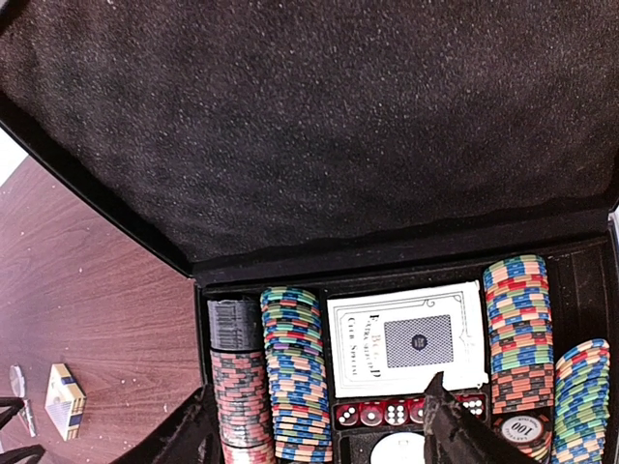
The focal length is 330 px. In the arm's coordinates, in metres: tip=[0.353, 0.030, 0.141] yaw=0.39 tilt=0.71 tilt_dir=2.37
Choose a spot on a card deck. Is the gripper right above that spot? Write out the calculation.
Card deck: pixel (406, 338)
Going straight down, the gripper lands at: (375, 356)
Gap right in the image ≈ 0.019 m
Gap up in the image ≈ 0.010 m
Image right, in the arm's axes = (cos(yaw), sin(yaw)) = (cos(0.39), sin(0.39)) = (0.925, 0.380)
Image up, in the arm's axes = (-sin(yaw), cos(yaw)) = (-0.380, 0.925)
Move = gap right × image right + gap up × image up = 0.019 × (0.925, 0.380) + 0.010 × (-0.380, 0.925) = (0.014, 0.016) m
New position = tip + move = (0.353, 0.030) + (0.014, 0.016) = (0.367, 0.046) m
Length of the move = √(0.014² + 0.016²) = 0.021 m
Lined up (within 0.02 m)? 0.021 ≥ 0.02, so no
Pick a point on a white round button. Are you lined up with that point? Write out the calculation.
White round button: pixel (401, 449)
Going straight down, the gripper lands at: (375, 356)
Gap right in the image ≈ 0.014 m
Gap up in the image ≈ -0.073 m
Image right, in the arm's axes = (cos(yaw), sin(yaw)) = (cos(0.39), sin(0.39)) = (0.925, 0.380)
Image up, in the arm's axes = (-sin(yaw), cos(yaw)) = (-0.380, 0.925)
Move = gap right × image right + gap up × image up = 0.014 × (0.925, 0.380) + (-0.073) × (-0.380, 0.925) = (0.041, -0.062) m
New position = tip + move = (0.353, 0.030) + (0.041, -0.062) = (0.394, -0.032) m
Length of the move = √(0.041² + (-0.062)²) = 0.074 m
Lined up (within 0.02 m)? 0.074 ≥ 0.02, so no
